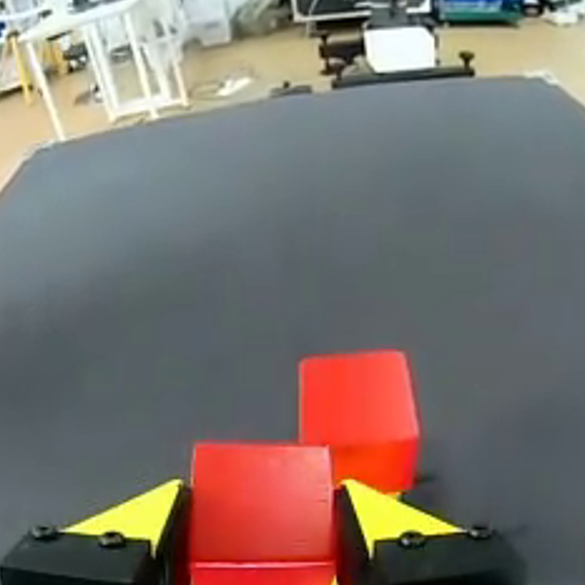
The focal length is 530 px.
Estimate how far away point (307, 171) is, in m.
0.465
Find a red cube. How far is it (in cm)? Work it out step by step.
Pixel: (357, 407)
Edge pixels: (300, 423), (418, 423)
Apparent span = 418 - 300 = 118 px
Physical span: about 3.0 cm
Depth = focal length * physical span / apparent span = 530 * 3.0 / 118 = 13.5 cm
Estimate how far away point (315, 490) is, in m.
0.102
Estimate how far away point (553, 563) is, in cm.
19.1
